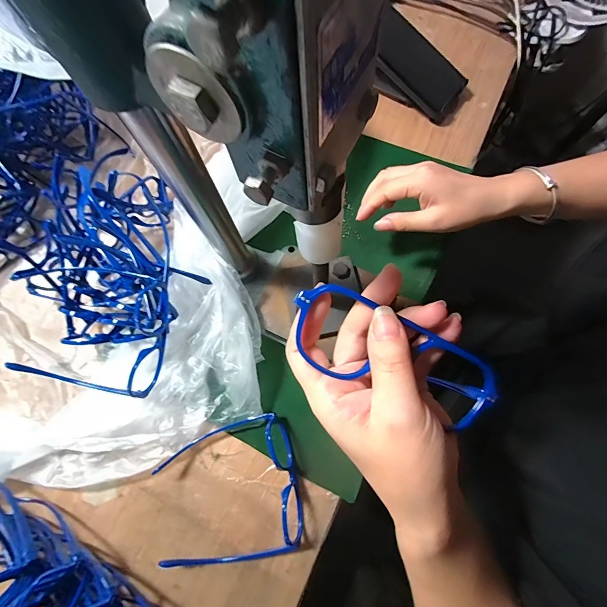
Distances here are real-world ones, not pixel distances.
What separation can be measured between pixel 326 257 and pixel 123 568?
366 millimetres

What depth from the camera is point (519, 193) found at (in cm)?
28.8

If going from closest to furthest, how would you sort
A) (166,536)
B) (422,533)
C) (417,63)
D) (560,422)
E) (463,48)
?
(422,533) → (560,422) → (166,536) → (417,63) → (463,48)

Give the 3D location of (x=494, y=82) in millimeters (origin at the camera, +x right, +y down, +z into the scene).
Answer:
(272, -315, 460)

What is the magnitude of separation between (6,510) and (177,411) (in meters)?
0.194

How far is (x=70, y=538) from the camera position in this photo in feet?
1.070

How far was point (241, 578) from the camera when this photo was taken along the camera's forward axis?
0.311m

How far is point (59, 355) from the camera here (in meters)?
0.380

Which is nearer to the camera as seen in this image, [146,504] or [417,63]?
[146,504]

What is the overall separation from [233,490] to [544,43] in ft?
2.387

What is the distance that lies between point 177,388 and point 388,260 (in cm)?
28.4

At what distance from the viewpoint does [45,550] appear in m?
0.307

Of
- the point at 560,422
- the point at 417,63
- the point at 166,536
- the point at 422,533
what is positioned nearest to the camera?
the point at 422,533

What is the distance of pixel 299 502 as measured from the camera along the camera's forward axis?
32.6cm

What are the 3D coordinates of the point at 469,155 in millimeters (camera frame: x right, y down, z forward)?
(220, -196, 427)

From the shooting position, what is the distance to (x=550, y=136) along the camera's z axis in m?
1.195

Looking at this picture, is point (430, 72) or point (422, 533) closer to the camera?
point (422, 533)

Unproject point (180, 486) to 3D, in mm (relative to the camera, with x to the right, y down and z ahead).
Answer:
(-129, 192, 339)

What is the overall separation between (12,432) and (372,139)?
545 mm

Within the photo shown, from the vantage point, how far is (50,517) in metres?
0.335

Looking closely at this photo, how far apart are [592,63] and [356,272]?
135.0 cm

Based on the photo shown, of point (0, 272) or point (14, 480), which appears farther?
point (0, 272)

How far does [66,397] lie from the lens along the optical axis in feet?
1.213
